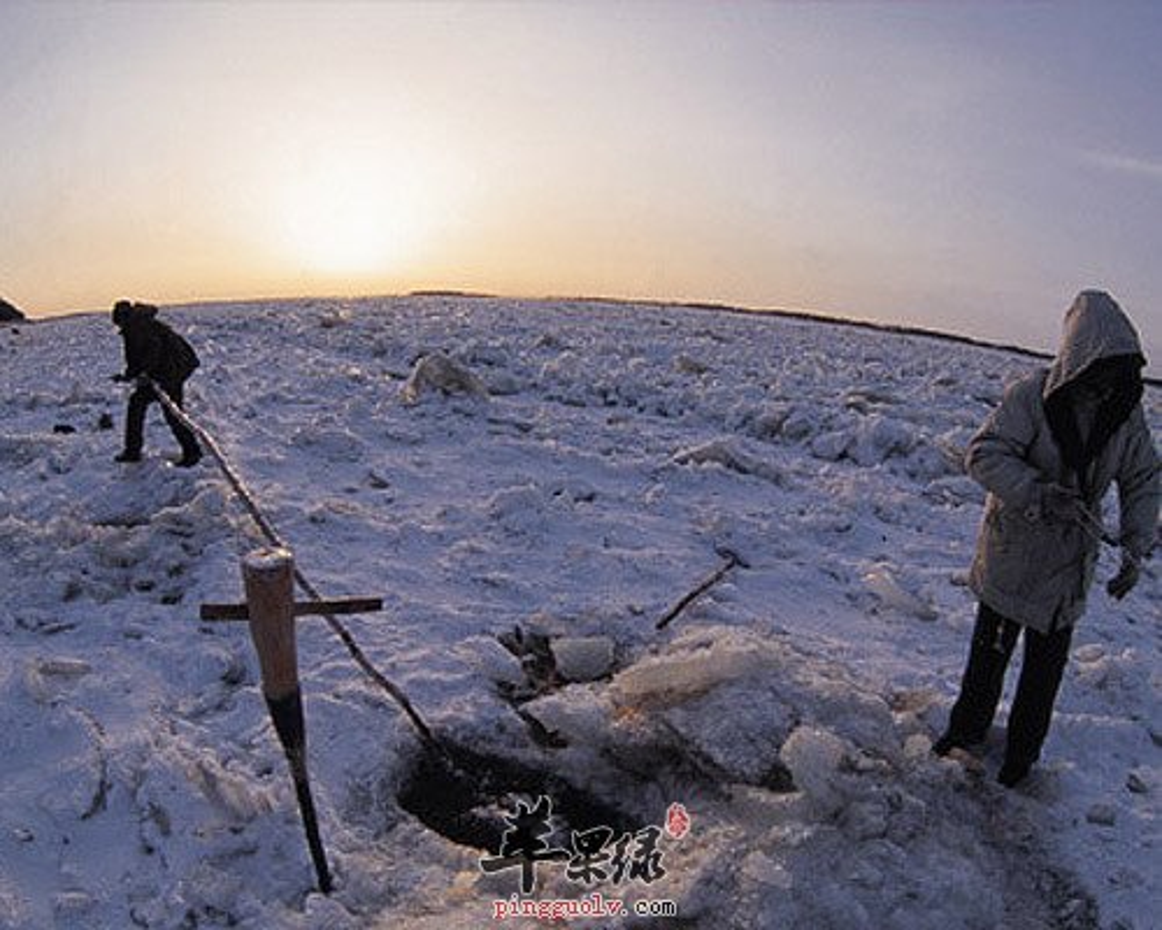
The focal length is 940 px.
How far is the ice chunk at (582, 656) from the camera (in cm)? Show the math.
Edge pixels: (551, 657), (615, 657)
Real size ≈ 38.7 cm
Apparent size = 615 - 551 = 64 px
Distance = focal length · real size / apparent size = 940 · 38.7 / 64 = 568.4 cm
